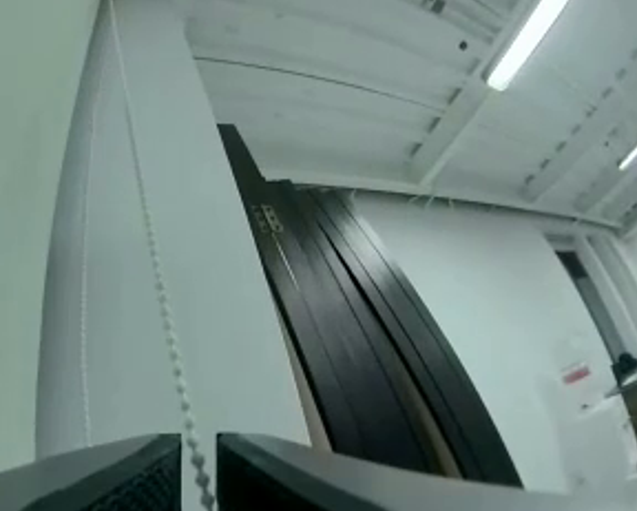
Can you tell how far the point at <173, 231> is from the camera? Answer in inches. Approximately 13.1 inches
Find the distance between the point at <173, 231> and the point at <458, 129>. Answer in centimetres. Approximately 252.9 centimetres
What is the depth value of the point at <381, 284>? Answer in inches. Approximately 27.4 inches
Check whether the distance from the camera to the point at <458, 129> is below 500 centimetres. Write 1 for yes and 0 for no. 1
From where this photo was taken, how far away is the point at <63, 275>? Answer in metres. Approximately 0.243 metres
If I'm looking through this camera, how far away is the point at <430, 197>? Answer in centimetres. Approximately 303.7 centimetres
